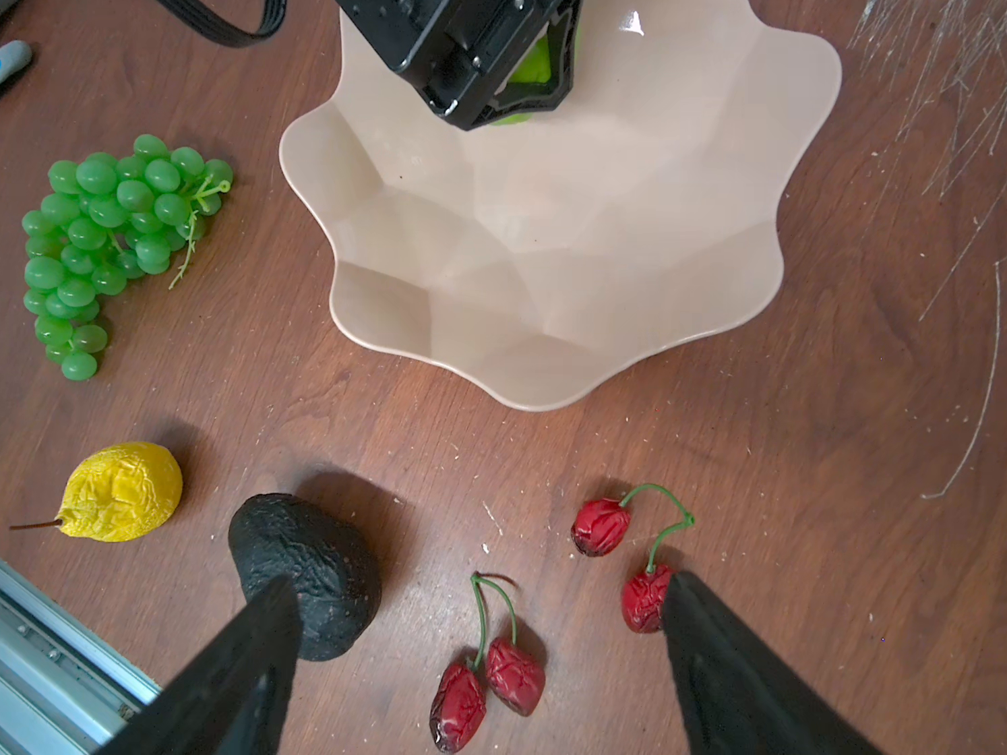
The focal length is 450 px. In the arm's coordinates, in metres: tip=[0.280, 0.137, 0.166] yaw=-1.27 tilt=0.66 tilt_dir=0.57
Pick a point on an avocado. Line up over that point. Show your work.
Avocado: pixel (316, 561)
Where the gripper would land: (537, 487)
Offset right in the picture ≈ -0.102 m
Offset up in the picture ≈ -0.029 m
Picture right, in the arm's axes = (cos(yaw), sin(yaw)) = (cos(-1.27), sin(-1.27)) = (0.296, -0.955)
Picture up, in the arm's axes = (-sin(yaw), cos(yaw)) = (0.955, 0.296)
Move = offset right × picture right + offset up × picture up = -0.102 × (0.296, -0.955) + (-0.029) × (0.955, 0.296) = (-0.058, 0.089) m
Target = tip + move = (0.280, 0.137) + (-0.058, 0.089) = (0.222, 0.226) m
Length of the move = √((-0.058)² + 0.089²) = 0.106 m
Lined up already (within 0.02 m)? 0.106 ≥ 0.02, so no
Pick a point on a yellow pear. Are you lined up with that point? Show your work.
Yellow pear: pixel (124, 489)
Where the gripper would land: (537, 487)
Offset right in the picture ≈ -0.231 m
Offset up in the picture ≈ -0.002 m
Picture right, in the arm's axes = (cos(yaw), sin(yaw)) = (cos(-1.27), sin(-1.27)) = (0.296, -0.955)
Picture up, in the arm's axes = (-sin(yaw), cos(yaw)) = (0.955, 0.296)
Move = offset right × picture right + offset up × picture up = -0.231 × (0.296, -0.955) + (-0.002) × (0.955, 0.296) = (-0.070, 0.220) m
Target = tip + move = (0.280, 0.137) + (-0.070, 0.220) = (0.210, 0.357) m
Length of the move = √((-0.070)² + 0.220²) = 0.231 m
Lined up (within 0.02 m)? 0.231 ≥ 0.02, so no
